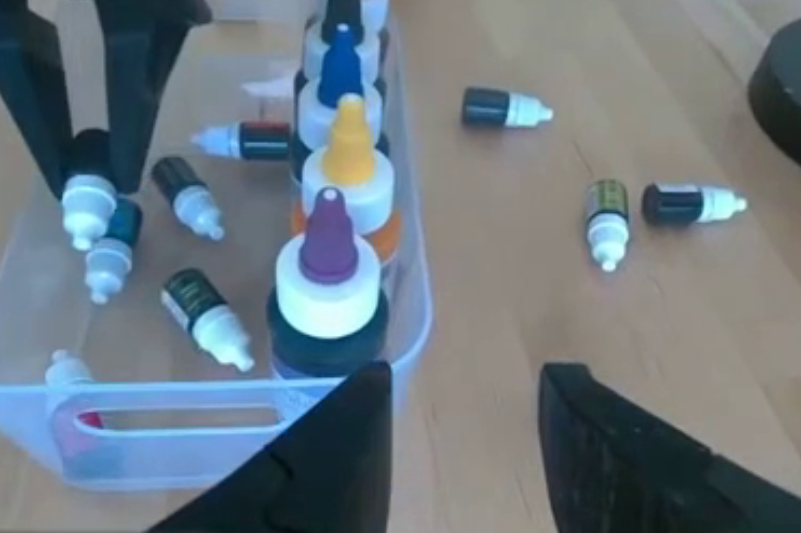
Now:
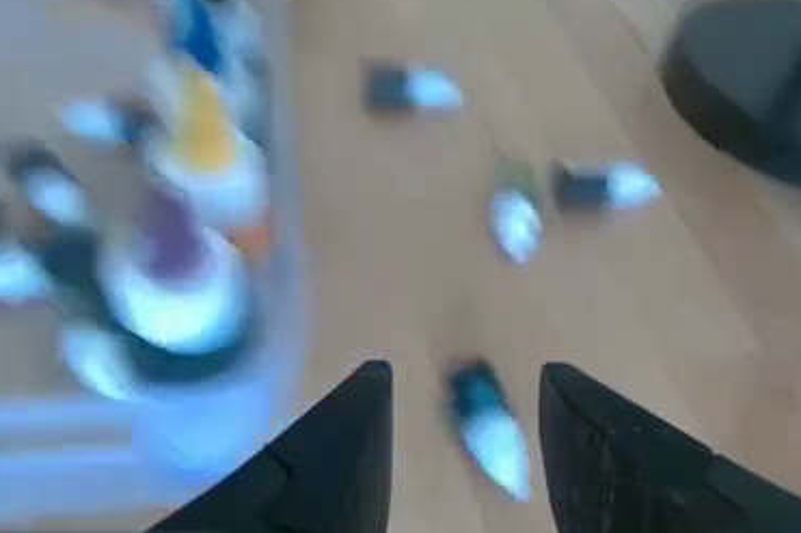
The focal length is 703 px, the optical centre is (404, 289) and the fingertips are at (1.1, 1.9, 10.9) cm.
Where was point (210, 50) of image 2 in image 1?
[353, 71]
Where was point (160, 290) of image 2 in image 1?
[315, 288]
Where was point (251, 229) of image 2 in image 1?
[387, 237]
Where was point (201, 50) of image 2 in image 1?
[343, 72]
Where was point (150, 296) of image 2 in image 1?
[304, 293]
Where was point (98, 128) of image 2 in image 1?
[223, 145]
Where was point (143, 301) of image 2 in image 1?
[298, 297]
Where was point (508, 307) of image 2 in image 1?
[601, 317]
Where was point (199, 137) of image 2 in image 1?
[344, 151]
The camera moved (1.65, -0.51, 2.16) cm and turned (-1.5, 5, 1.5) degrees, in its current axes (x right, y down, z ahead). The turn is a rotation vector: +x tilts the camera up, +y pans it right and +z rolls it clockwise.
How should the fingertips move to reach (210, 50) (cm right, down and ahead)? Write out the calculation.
Match in image 1: (353, 71)
Lens distortion: small
Corrected for the turn = (353, 71) rotated by (1.5, -5, -1.5) degrees = (284, 50)
Parallax in x = 284 − 210 = 74 px
Pixels from centre = 284 − 404 = -120 px
Depth = (focal length × move right − pixels from centre × move ahead) / parallax = (703 × 1.65 − (-120) × 2.16) / 74 = (1159.95 − (-259.2)) / 74 = 1419.15 / 74 = 19.2 cm
Right of the camera = (x − centre x) × depth / focal length = (210 − 404) × 19.2 / 703 = -5.3 cm
Down from the camera = (y − centre y) × depth / focal length = (50 − 289) × 19.2 / 703 = -6.5 cm
Offset = (right, down, depth) − fingertips = (-5.3, -6.5, 19.2) − (1.1, 1.9, 10.9) = (-6.4, -8.4, 8.3) cm
Would closing now pinch that exact spot? no
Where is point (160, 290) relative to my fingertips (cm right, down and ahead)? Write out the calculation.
Match in image 1: (315, 288)
Lens distortion: small
Corrected for the turn = (315, 288) rotated by (1.5, -5, -1.5) degrees = (252, 273)
Parallax in x = 252 − 160 = 92 px
Pixels from centre = 252 − 404 = -152 px
Depth = (focal length × move right − pixels from centre × move ahead) / parallax = (703 × 1.65 − (-152) × 2.16) / 92 = (1159.95 − (-328.32)) / 92 = 1488.27 / 92 = 16.2 cm
Right of the camera = (x − centre x) × depth / focal length = (160 − 404) × 16.2 / 703 = -5.6 cm
Down from the camera = (y − centre y) × depth / focal length = (290 − 289) × 16.2 / 703 = 0.0 cm
Offset = (right, down, depth) − fingertips = (-5.6, 0.0, 16.2) − (1.1, 1.9, 10.9) = (-6.7, -1.9, 5.3) cm
Would closing now pinch that exact spot? no
